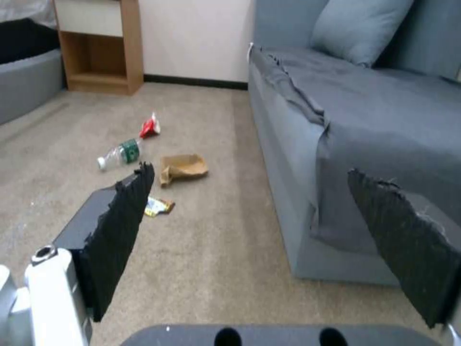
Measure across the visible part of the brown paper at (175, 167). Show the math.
True size ≈ 17.0 cm
Endpoints: (160, 172), (204, 160)
Size in the image = sqrt((204 - 160)^2 + (172 - 160)^2) = 46 px
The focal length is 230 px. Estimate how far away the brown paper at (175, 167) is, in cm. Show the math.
Depth = focal length * true size / size in the image = 230 * 17.0 / 46 = 85.0 cm
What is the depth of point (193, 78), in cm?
185.1
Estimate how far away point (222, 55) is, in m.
1.80
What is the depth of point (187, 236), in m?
0.67
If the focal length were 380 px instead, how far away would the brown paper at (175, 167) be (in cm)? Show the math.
Depth = focal length * true size / size in the image = 380 * 17.0 / 46 = 140.4 cm
